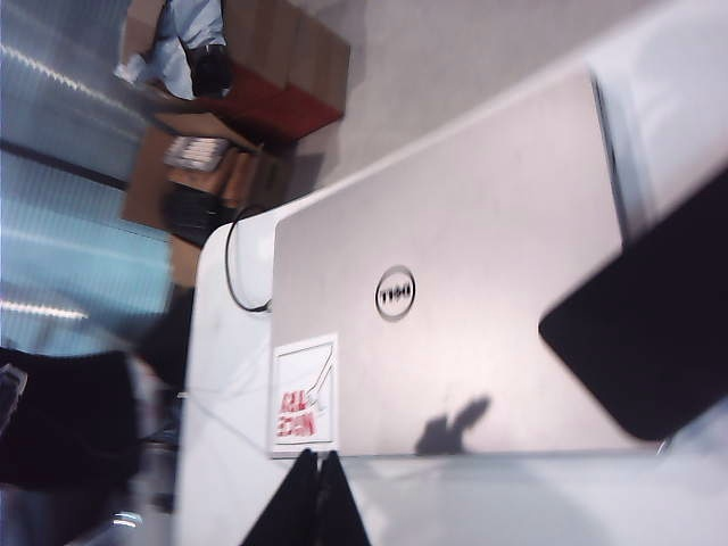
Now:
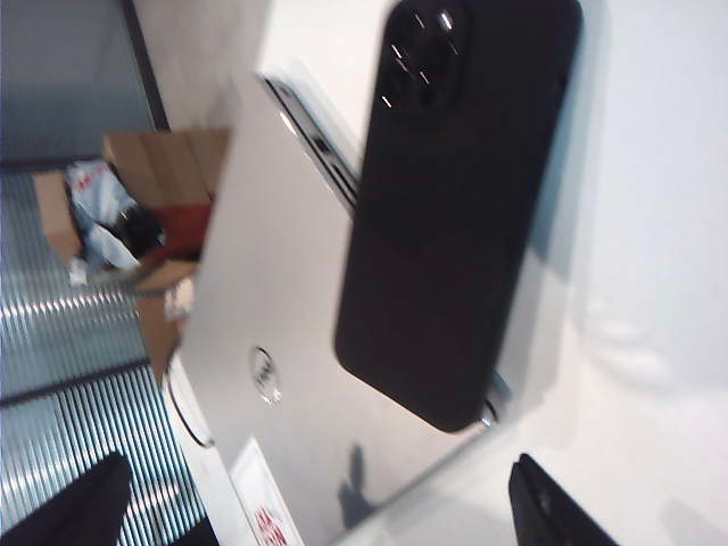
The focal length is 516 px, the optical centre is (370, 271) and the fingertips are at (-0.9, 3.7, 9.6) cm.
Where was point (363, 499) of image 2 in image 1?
[459, 441]
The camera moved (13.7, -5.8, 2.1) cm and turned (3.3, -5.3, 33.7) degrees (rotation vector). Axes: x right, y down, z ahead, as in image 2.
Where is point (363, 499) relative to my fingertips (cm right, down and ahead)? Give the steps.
Match in image 1: (459, 441)
Lens distortion: small
Without the rotation = (459, 441) rotated by (-3.3, 5.3, -33.7) degrees = (601, 382)
Shift in x = 601 - 363 = 238 px
Pixels from centre = 601 - 370 = 231 px
Depth = (focal length · move right - pixels from centre · move ahead) / shift = (516 · 13.7 - 231 · 2.1) / 238 = (7069.2 - 485.1) / 238 = 6584.1 / 238 = 27.7 cm
Right of the camera = (x - centre x) · depth / focal length = (363 - 370) · 27.7 / 516 = -0.4 cm
Down from the camera = (y - centre y) · depth / focal length = (499 - 271) · 27.7 / 516 = 12.2 cm
Offset = (right, down, depth) - fingertips = (-0.4, 12.2, 27.7) - (-0.9, 3.7, 9.6) = (0.5, 8.5, 18.1) cm
If I closed now, would that point be between the fingertips? no
